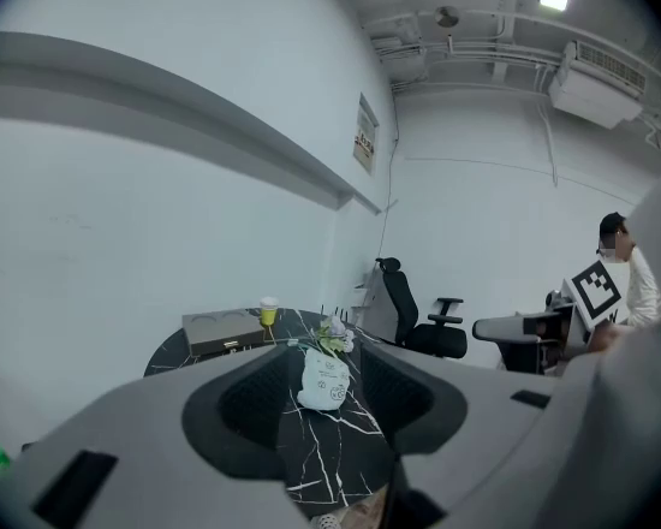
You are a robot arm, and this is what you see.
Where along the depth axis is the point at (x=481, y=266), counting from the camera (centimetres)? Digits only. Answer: 146.2
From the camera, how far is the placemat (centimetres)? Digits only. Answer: no placemat visible
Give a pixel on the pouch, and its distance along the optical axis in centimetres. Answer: (x=325, y=382), 38.3 cm
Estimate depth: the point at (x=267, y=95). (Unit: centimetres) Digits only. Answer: 47.6
